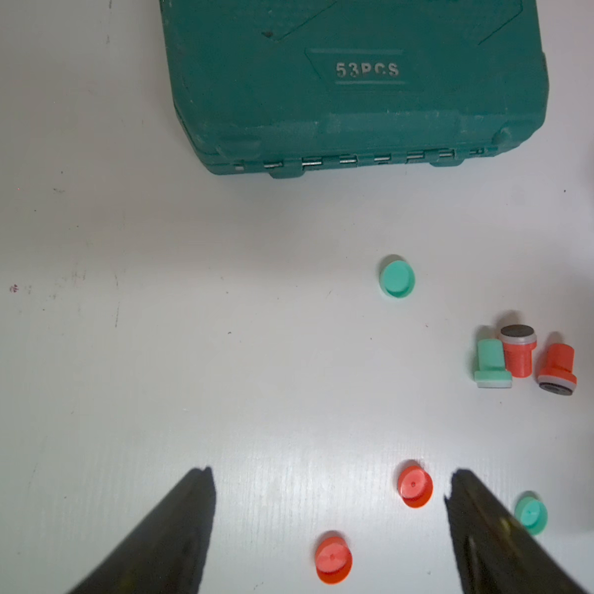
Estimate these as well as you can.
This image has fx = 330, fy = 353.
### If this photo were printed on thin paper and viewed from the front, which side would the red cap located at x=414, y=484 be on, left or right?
right

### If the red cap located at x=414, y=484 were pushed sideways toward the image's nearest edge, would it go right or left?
right

